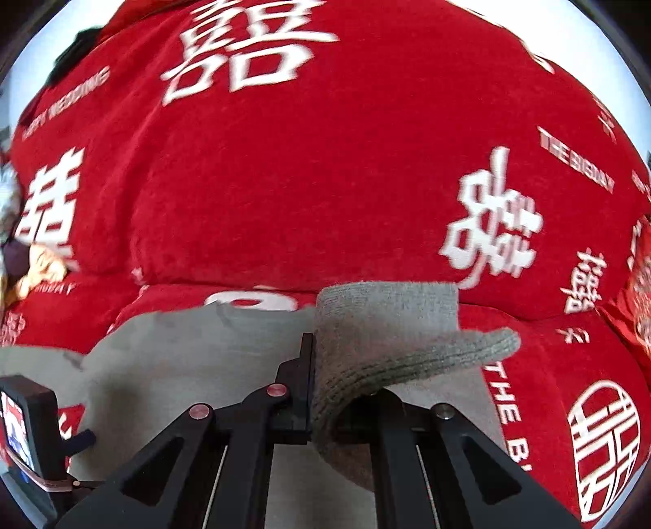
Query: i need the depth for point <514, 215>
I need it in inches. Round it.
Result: roughly 11 inches
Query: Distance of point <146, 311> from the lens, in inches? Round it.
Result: roughly 13 inches
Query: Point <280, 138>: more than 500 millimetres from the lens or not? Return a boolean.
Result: false
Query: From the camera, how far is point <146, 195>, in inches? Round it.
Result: roughly 11 inches
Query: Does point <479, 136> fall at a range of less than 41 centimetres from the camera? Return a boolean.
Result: true
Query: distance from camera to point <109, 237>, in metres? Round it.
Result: roughly 0.32 metres
